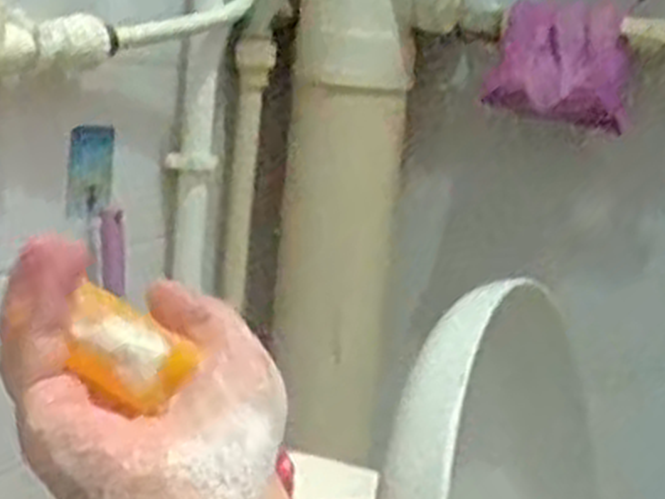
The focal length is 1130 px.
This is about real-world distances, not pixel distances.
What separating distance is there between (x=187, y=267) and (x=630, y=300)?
1.782ft

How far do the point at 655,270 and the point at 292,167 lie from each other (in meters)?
0.43

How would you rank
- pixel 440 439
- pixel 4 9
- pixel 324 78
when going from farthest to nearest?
pixel 324 78 > pixel 4 9 > pixel 440 439

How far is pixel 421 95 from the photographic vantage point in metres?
1.21

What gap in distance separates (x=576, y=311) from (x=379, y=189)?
0.34 meters

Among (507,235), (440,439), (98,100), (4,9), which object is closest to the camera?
(440,439)

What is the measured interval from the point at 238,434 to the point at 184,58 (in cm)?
65.6

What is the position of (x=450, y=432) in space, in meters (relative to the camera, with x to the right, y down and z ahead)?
(0.046, 0.071, 0.445)

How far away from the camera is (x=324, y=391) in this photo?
111.5 centimetres

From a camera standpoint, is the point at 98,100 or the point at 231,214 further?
the point at 231,214

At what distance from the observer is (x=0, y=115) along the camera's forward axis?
29.90 inches

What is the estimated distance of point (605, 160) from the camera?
1.13 m

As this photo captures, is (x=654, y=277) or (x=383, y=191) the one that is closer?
(x=383, y=191)

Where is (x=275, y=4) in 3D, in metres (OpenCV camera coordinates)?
(-0.054, -0.230, 1.050)

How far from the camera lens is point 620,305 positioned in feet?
4.20

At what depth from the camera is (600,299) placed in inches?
50.37

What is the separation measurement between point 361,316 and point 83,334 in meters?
0.72

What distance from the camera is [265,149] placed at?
3.577ft

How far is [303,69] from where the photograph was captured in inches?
42.37

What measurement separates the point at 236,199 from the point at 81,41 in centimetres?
36.0

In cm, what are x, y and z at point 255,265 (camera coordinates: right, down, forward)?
(-7.6, 1.6, 110.9)

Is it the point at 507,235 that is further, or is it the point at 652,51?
the point at 507,235

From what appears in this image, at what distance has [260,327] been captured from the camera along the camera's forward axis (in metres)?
1.12
